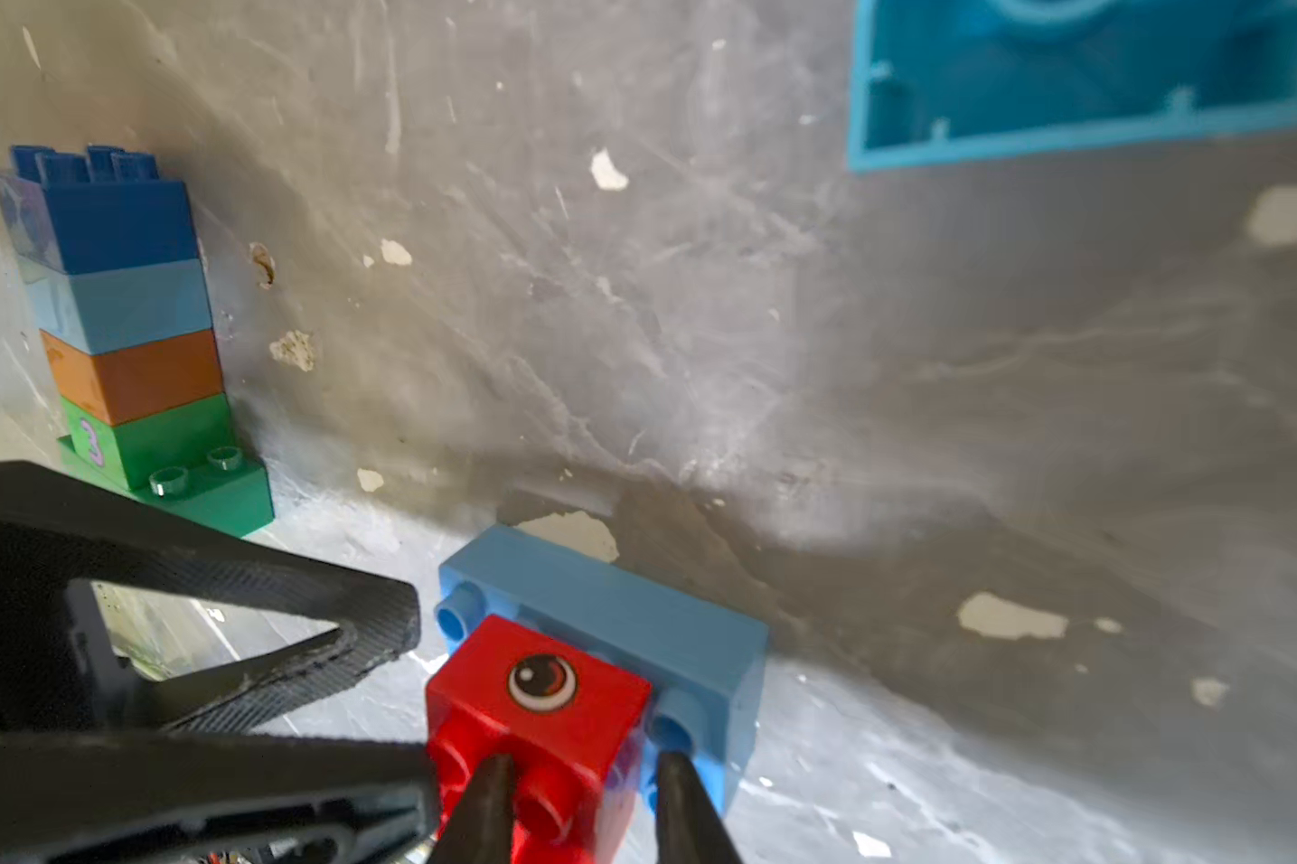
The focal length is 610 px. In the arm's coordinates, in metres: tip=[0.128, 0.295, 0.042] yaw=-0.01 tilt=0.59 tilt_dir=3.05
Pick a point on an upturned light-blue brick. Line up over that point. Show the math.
Upturned light-blue brick: pixel (1094, 15)
Going straight down, the gripper lands at: (576, 786)
Error right in the image ≈ 0.038 m
Error up in the image ≈ 0.094 m
Image right, in the arm's axes = (cos(yaw), sin(yaw)) = (cos(-0.01), sin(-0.01)) = (1.000, -0.010)
Image up, in the arm's axes = (-sin(yaw), cos(yaw)) = (0.010, 1.000)
Move = error right * image right + error up * image up = 0.038 * (1.000, -0.010) + 0.094 * (0.010, 1.000) = (0.039, 0.094) m
Goal = tip + move = (0.128, 0.295) + (0.039, 0.094) = (0.167, 0.389) m
Length of the move = sqrt(0.039^2 + 0.094^2) = 0.102 m
Already lined up (within 0.02 m)? 0.102 >= 0.02, so no
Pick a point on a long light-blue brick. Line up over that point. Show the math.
Long light-blue brick: pixel (625, 606)
Going straight down, the gripper lands at: (576, 786)
Error right in the image ≈ -0.006 m (measured parallel to the ground, though from here the point appears right of the landing spot)
Error up in the image ≈ 0.013 m
Image right, in the arm's axes = (cos(yaw), sin(yaw)) = (cos(-0.01), sin(-0.01)) = (1.000, -0.010)
Image up, in the arm's axes = (-sin(yaw), cos(yaw)) = (0.010, 1.000)
Move = error right * image right + error up * image up = -0.006 * (1.000, -0.010) + 0.013 * (0.010, 1.000) = (-0.006, 0.013) m
Goal = tip + move = (0.128, 0.295) + (-0.006, 0.013) = (0.122, 0.308) m
Length of the move = sqrt((-0.006)^2 + 0.013^2) = 0.014 m
Already lined up (within 0.02 m)? 0.014 < 0.02, so yes
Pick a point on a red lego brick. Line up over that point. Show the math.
Red lego brick: pixel (530, 691)
Going straight down, the gripper lands at: (576, 786)
Error right in the image ≈ -0.009 m
Error up in the image ≈ 0.013 m
Image right, in the arm's axes = (cos(yaw), sin(yaw)) = (cos(-0.01), sin(-0.01)) = (1.000, -0.010)
Image up, in the arm's axes = (-sin(yaw), cos(yaw)) = (0.010, 1.000)
Move = error right * image right + error up * image up = -0.009 * (1.000, -0.010) + 0.013 * (0.010, 1.000) = (-0.009, 0.013) m
Goal = tip + move = (0.128, 0.295) + (-0.009, 0.013) = (0.119, 0.308) m
Length of the move = sqrt((-0.009)^2 + 0.013^2) = 0.016 m
Already lined up (within 0.02 m)? 0.016 < 0.02, so yes
